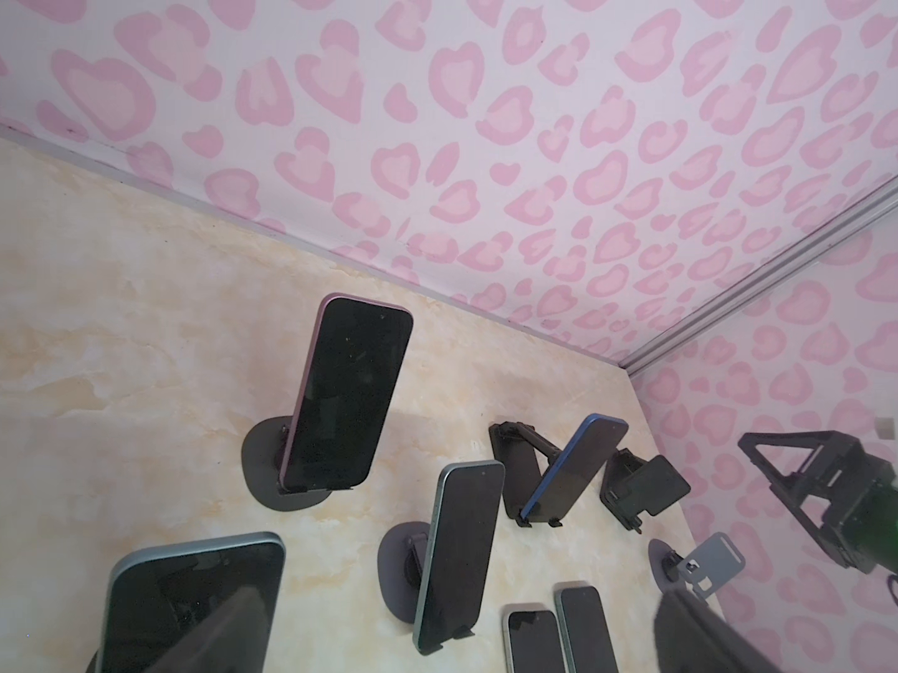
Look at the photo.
Scanning the image from right to left, is the blue phone near (597, 437) passed before the purple-edged phone near (361, 331)?
yes
If the purple-edged phone near (361, 331) rolls and bumps the blue phone near (597, 437), does the blue phone near (597, 437) get pushed left or right as the camera sees it?
right
Viewing this photo on a small screen that starts at the top and scrolls down, which of the purple-edged phone near (361, 331) or the blue phone near (597, 437) comes into view first?
the purple-edged phone
